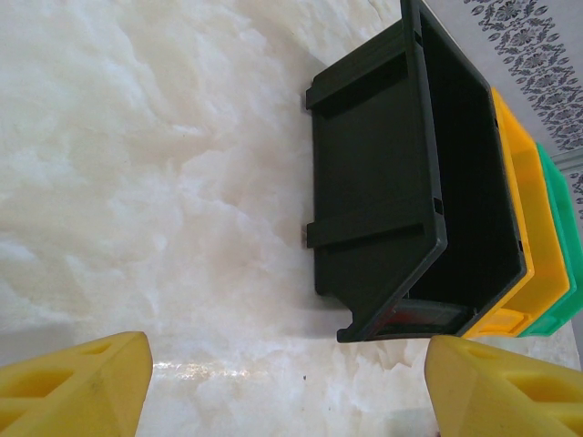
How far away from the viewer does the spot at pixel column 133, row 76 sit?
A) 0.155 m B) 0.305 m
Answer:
A
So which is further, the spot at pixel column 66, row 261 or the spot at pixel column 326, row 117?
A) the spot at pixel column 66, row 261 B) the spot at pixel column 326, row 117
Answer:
B
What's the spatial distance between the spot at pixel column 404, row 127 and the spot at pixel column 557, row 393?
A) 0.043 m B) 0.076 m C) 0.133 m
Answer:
C
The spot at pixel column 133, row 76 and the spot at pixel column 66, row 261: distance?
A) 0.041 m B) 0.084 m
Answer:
B
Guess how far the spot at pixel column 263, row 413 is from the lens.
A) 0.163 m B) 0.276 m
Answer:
A
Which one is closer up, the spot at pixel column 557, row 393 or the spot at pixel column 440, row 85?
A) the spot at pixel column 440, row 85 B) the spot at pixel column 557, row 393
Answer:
B
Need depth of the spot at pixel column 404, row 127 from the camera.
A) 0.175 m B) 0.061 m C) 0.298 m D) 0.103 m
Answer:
A
